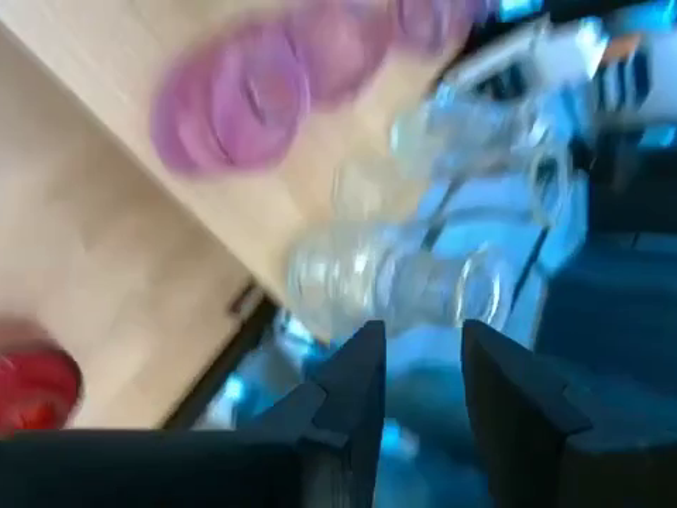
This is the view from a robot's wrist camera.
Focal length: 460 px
Operator: Assess if the surface at x=244, y=289 is at a larger distance from the camera than the surface at x=629, y=253.
Robot: no
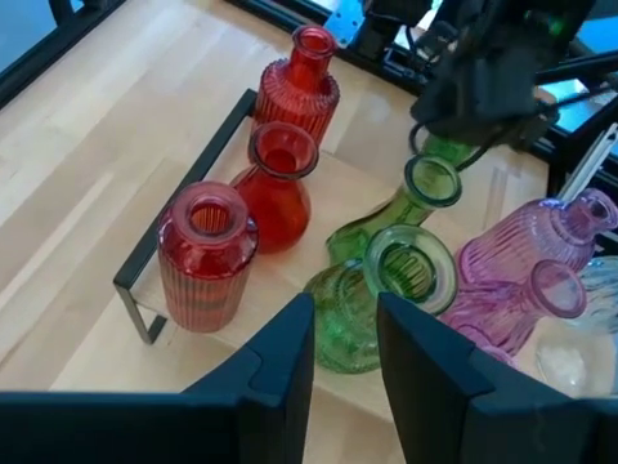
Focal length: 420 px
Operator: Assess if the surface at x=137, y=284 is at a larger distance from the camera than the surface at x=242, y=150.
Robot: no
